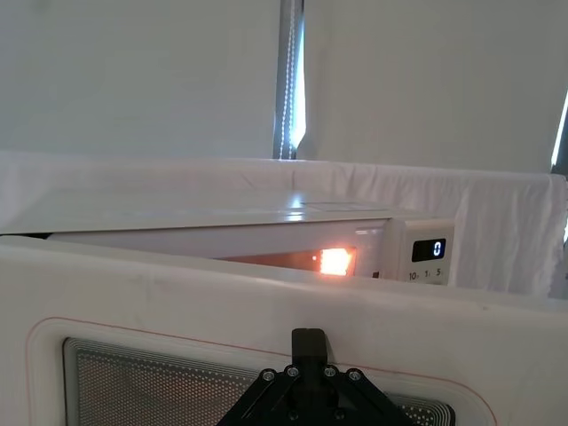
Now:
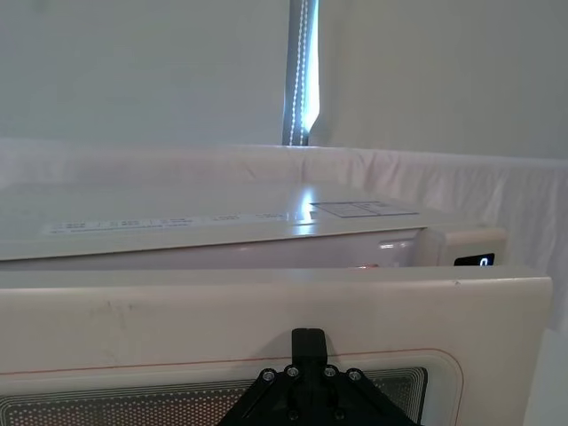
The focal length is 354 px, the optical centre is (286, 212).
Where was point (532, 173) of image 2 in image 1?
[495, 183]
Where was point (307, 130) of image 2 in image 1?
[295, 146]
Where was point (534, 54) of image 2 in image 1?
[493, 80]
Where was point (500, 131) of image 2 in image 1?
[467, 147]
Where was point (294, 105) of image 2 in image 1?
[283, 124]
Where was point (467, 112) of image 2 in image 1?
[437, 130]
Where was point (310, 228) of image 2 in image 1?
[298, 217]
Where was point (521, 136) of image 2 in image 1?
[486, 151]
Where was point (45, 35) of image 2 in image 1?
[64, 64]
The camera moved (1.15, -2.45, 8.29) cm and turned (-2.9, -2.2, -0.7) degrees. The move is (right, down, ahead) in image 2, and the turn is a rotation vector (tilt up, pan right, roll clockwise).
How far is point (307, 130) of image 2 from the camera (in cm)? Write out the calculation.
Same point in image 1: (295, 146)
Lens distortion: small
Without the rotation = (295, 146) rotated by (2.9, 2.2, 0.7) degrees = (310, 127)
Disparity in x = 310 - 307 = 3 px, too small to triangulate
Depth by eye ≈ 84.1 cm
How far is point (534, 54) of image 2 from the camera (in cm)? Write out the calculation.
Same point in image 1: (493, 80)
Lens distortion: small
Without the rotation = (493, 80) rotated by (2.9, 2.2, 0.7) degrees = (518, 58)
Disparity in x = 518 - 534 = -16 px
Pixels from centre = 518 - 286 = 232 px
Depth = (focal length * move right - pixels from centre * move ahead) / disparity = (354 * 1.15 - 232 * 8.29) / (-16) = (407.1 - 1923.28) / (-16) = -1516.18 / (-16) = 94.8 cm
